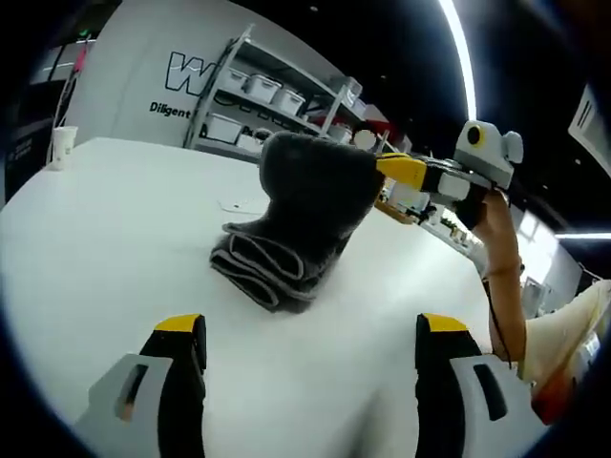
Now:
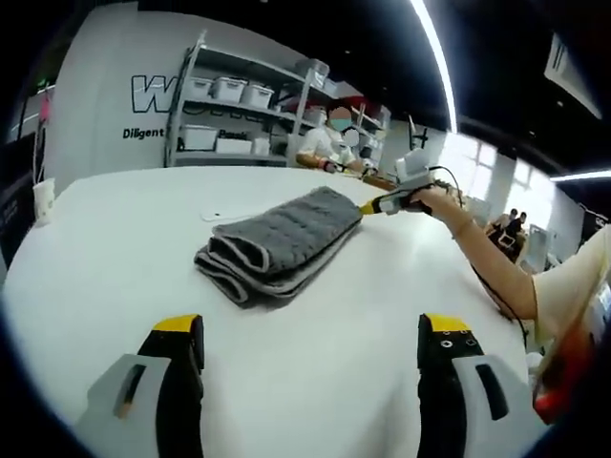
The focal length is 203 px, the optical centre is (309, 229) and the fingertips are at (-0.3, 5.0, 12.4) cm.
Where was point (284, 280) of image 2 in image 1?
[310, 286]
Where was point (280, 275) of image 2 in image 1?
[308, 282]
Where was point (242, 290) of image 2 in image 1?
[273, 295]
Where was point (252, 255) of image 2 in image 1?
[284, 260]
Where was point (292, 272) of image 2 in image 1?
[316, 280]
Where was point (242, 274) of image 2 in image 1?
[273, 278]
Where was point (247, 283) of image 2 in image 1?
[279, 289]
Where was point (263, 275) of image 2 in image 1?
[297, 282]
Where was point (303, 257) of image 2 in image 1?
[322, 267]
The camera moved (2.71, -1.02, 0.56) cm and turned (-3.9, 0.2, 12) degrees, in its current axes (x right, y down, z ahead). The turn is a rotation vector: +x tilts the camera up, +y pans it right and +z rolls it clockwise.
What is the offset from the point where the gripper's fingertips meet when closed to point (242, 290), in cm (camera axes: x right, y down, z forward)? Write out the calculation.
Same point in image 1: (273, 295)
Lens distortion: too large to triangulate
Depth by eye: about 17.6 cm
Right of the camera: about -6.3 cm
Down from the camera: about 5.8 cm
From the fingertips = (right, down, depth) - fingertips = (-6.3, 5.8, 17.6) - (-0.3, 5.0, 12.4) = (-6.0, 0.8, 5.2) cm
Between the fingers? no
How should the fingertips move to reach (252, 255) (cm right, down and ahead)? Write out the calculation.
Same point in image 1: (284, 260)
Lens distortion: too large to triangulate
Depth by eye: about 19.3 cm
Right of the camera: about -5.6 cm
Down from the camera: about 2.6 cm
From the fingertips = (right, down, depth) - fingertips = (-5.6, 2.6, 19.3) - (-0.3, 5.0, 12.4) = (-5.3, -2.4, 6.9) cm
Between the fingers? no
